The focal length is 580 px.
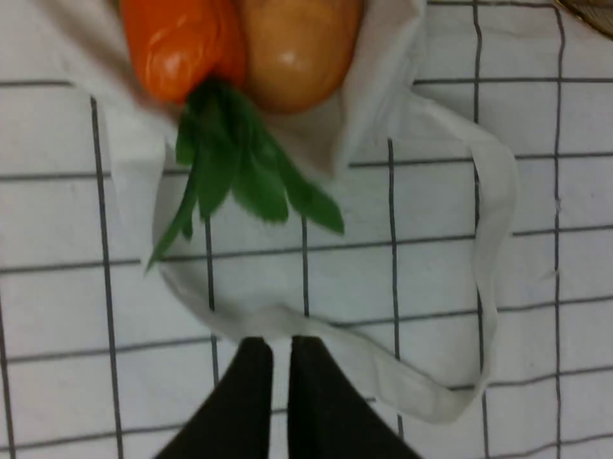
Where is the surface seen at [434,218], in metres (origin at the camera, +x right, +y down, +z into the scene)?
(0.067, -0.006, 0.306)

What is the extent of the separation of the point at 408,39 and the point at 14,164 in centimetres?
17.4

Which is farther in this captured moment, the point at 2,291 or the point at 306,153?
the point at 2,291

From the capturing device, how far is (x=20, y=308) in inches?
9.87

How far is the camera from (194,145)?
191mm

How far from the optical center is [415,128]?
297mm

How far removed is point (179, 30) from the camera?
0.184 meters

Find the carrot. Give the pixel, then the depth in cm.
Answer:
[177,45], 18.5 cm

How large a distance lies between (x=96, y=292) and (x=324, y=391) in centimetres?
19.6

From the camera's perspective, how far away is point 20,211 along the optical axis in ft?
0.817

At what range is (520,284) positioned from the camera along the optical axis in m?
0.322

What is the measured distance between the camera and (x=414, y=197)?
11.90 inches

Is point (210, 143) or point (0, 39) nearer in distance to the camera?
point (210, 143)

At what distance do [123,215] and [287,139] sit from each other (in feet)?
0.283

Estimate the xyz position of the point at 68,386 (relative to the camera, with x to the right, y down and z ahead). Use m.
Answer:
(-0.109, 0.072, 0.258)

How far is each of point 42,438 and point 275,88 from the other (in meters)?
0.188

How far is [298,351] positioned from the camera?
0.107m
